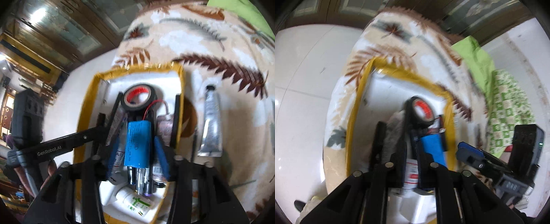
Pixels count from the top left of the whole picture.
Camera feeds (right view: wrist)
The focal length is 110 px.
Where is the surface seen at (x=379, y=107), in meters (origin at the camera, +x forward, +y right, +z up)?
(0.163, -0.052, 0.014)

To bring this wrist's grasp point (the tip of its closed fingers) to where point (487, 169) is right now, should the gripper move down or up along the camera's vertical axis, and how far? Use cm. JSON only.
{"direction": "down", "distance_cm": 3.2}

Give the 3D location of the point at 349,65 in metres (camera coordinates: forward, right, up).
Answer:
(0.165, -0.121, 0.101)

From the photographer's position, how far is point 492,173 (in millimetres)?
88

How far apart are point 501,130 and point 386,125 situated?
1.696 feet

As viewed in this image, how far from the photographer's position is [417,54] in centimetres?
26.3

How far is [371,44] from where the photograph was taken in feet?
0.651

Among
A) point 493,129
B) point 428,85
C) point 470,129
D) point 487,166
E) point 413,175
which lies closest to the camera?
point 487,166

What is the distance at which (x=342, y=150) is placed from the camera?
12.8cm

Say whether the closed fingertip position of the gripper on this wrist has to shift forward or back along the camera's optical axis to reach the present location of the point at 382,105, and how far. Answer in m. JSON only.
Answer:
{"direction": "forward", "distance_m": 0.038}

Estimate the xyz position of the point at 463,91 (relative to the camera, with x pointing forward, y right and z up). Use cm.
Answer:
(35.2, 19.5, 9.4)

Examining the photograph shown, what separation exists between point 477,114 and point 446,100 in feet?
0.871

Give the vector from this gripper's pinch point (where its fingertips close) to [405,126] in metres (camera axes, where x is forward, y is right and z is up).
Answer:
(0.020, -0.009, 0.021)

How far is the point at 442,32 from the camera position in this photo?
0.451 m

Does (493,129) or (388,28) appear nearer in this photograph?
(388,28)

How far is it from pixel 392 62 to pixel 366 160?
19.7cm

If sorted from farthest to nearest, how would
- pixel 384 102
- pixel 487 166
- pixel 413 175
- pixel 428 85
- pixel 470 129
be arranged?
pixel 470 129
pixel 428 85
pixel 384 102
pixel 413 175
pixel 487 166

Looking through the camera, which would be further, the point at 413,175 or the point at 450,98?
the point at 450,98

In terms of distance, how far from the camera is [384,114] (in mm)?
166

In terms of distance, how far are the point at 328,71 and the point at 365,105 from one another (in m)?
0.641

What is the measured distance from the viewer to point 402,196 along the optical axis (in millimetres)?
110

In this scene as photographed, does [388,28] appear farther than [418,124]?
Yes

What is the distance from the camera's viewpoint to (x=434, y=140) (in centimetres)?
17.2

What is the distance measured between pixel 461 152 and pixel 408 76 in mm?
145

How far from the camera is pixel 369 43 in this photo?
19.8cm

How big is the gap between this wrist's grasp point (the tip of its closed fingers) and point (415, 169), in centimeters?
3.8

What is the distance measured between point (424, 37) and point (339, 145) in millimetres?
433
